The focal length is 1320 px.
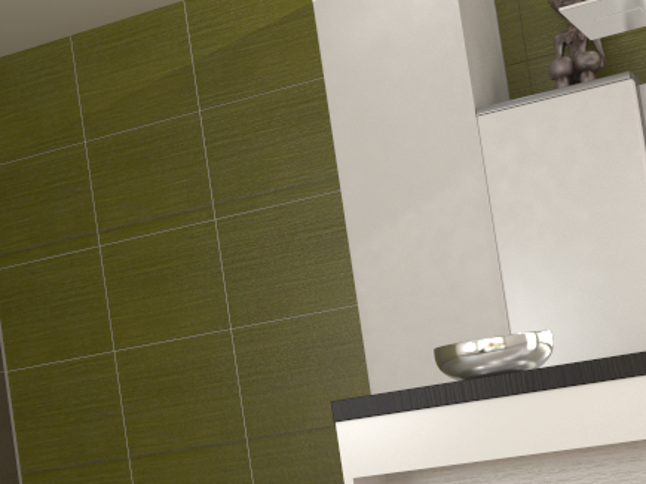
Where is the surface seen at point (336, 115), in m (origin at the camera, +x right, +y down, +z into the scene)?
(0.05, -0.45, 4.78)

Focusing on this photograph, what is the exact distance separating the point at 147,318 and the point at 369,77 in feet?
4.09

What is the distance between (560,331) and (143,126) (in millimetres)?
1812

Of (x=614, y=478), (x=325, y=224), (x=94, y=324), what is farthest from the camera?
(x=94, y=324)

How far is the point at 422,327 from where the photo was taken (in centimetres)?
458

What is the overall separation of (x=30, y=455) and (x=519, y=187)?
7.34ft

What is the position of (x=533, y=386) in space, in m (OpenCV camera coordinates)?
(0.49, 0.33, 3.02)

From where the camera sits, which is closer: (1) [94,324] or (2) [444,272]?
(2) [444,272]

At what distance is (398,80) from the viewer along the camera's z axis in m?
4.69

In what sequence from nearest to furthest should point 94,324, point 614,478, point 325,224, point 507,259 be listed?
point 614,478, point 507,259, point 325,224, point 94,324

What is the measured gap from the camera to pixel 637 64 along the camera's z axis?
4811mm

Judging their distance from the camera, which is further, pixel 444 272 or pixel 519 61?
pixel 519 61

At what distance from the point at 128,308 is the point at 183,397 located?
42 centimetres

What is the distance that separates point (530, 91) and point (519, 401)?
2168 mm

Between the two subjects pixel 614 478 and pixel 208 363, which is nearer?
pixel 614 478

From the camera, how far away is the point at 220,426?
4.89m

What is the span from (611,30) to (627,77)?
90 cm

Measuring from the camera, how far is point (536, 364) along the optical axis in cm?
334

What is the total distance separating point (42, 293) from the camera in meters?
5.27

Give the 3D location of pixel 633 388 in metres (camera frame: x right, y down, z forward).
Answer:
(0.70, 0.33, 2.93)

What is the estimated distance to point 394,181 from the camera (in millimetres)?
4669

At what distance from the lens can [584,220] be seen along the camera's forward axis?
4.38 metres

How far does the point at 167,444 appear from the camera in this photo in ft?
16.3
